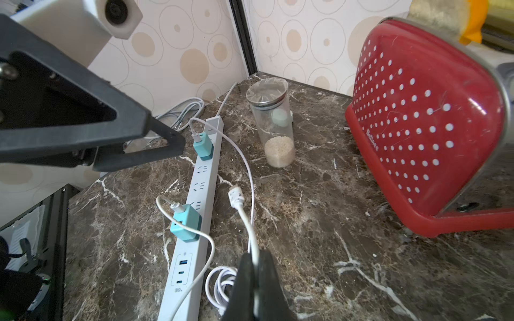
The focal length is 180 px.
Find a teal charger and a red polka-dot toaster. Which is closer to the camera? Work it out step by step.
Teal charger: at (190, 217), depth ≈ 27.4 cm
Red polka-dot toaster: at (429, 117), depth ≈ 18.4 cm
Compare the depths: 18.4 < 27.4
Closer: red polka-dot toaster
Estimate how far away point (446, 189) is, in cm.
18.8
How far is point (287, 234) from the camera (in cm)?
29.1
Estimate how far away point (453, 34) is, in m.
0.178
